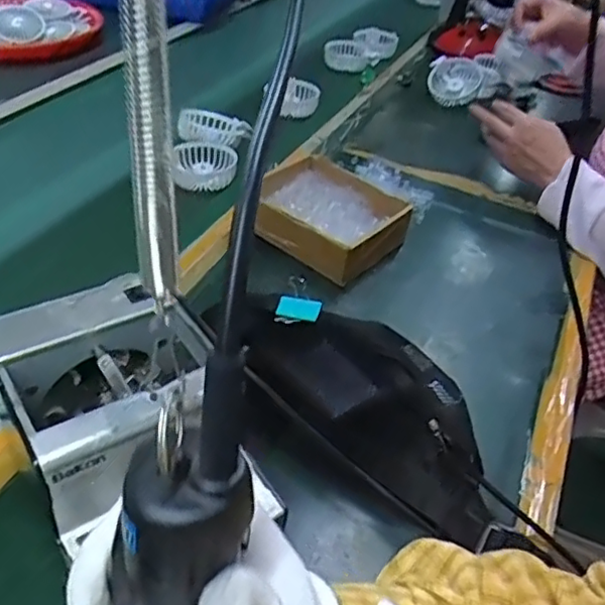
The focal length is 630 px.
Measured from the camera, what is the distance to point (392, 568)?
14.14 inches

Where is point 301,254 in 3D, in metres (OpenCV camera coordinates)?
(-0.001, -0.051, 0.681)

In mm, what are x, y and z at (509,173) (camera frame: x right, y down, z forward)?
(265, -164, 811)

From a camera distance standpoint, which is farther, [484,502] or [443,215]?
[443,215]

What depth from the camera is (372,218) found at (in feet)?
2.38

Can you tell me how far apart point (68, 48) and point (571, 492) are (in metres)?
1.34

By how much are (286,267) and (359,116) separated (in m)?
0.31

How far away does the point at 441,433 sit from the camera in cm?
50.2

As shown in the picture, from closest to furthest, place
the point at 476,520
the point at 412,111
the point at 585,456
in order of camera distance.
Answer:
the point at 476,520, the point at 412,111, the point at 585,456

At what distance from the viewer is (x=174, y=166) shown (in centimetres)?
79.4

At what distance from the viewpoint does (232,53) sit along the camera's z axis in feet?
3.55

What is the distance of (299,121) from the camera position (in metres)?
0.89

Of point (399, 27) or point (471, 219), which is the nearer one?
point (471, 219)

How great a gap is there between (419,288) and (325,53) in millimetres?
495

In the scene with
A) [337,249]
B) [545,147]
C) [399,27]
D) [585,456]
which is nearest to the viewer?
[337,249]

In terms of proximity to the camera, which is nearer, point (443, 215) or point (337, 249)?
point (337, 249)

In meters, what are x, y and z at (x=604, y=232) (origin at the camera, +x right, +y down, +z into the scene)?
(0.331, -0.077, 0.696)

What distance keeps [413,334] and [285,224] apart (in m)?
0.18

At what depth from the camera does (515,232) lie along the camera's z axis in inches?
30.82

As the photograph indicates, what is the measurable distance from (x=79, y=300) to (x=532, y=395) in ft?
1.37

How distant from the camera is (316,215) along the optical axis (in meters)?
0.71

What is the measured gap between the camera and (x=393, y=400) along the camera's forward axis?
492mm

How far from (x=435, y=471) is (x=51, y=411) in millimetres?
286
